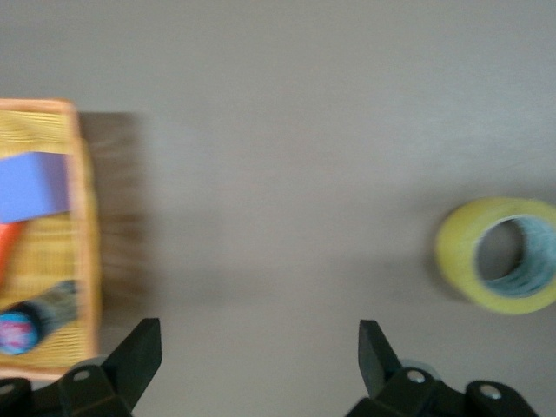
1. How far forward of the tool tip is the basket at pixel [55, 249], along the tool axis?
~22.3 cm
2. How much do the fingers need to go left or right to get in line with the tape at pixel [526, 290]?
24.6 cm to the right
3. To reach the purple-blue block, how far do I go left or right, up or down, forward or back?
22.5 cm to the left, 8.1 cm up and 16.0 cm forward
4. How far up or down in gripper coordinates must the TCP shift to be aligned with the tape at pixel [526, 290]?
2.7 cm down
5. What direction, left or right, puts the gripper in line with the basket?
left
